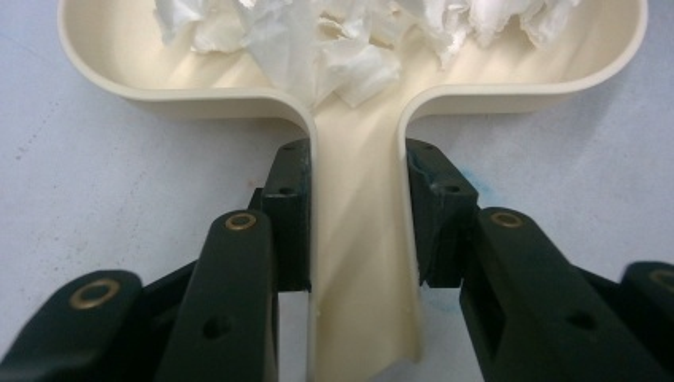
viewer distance to the scraps near (342, 40) (mm):
107
the spot at (636, 101) depth estimate (mm):
123
the spot at (337, 336) depth from viewpoint (mm):
88
the spot at (339, 366) distance from viewpoint (mm):
86
greater camera distance (the spot at (278, 207), the spot at (299, 45)):
spot at (299, 45)
lens-to-spot at (272, 45) distance (mm):
106
distance between the spot at (337, 336) and the scraps near (342, 40) (mm):
86
